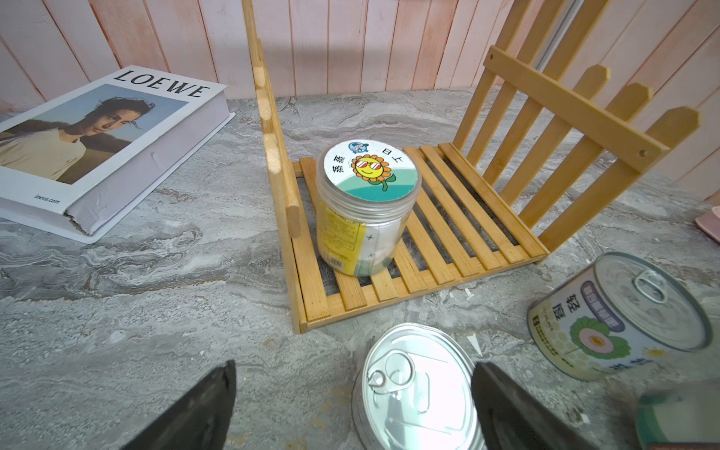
range to the labelled can near column 621, row 316 from gripper tips: 201 mm
the yellow sunflower lid near column 371, row 169 distance to camera: 196 mm
vertical TCP jog to the yellow sunflower lid near column 371, row 169 in wrist frame: up: 39 mm
